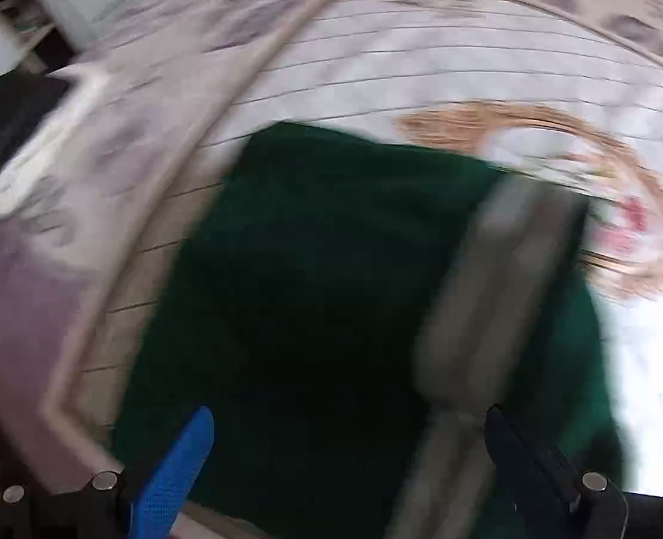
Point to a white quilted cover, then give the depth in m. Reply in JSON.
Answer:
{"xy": [462, 52], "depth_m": 0.385}

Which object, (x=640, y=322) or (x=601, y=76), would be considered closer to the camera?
(x=640, y=322)

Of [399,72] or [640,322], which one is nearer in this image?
[640,322]

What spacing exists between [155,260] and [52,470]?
0.283 m

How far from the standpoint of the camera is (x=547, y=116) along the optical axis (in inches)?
13.28

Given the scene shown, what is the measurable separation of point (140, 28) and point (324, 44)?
0.485m

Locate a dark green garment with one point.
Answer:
(320, 303)

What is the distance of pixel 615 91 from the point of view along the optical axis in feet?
1.134

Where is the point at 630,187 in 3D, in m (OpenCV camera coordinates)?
(0.324, -0.099, 0.293)

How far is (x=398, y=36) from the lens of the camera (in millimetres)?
409

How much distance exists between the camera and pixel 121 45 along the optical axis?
1.861ft

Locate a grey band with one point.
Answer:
(492,314)

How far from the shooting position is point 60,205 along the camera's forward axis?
0.420m

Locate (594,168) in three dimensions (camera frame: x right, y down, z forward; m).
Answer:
(0.280, -0.116, 0.308)

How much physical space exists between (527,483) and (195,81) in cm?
55.0

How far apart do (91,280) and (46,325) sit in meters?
0.097

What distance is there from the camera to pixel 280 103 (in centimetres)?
38.3

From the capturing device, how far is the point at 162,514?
0.227 ft

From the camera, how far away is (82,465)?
0.910ft
